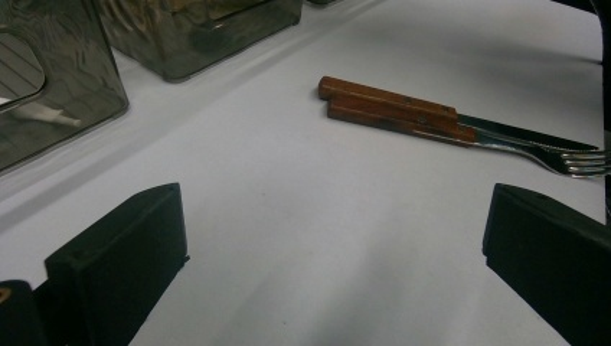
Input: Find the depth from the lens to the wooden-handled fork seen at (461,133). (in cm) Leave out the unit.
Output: 20.1
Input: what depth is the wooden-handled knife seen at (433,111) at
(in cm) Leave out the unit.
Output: 21.1
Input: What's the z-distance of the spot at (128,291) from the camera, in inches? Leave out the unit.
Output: 2.4
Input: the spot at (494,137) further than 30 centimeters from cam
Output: no
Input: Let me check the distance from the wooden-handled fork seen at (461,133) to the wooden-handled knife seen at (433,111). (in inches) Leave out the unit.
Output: 0.9
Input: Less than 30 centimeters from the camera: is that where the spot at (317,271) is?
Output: yes
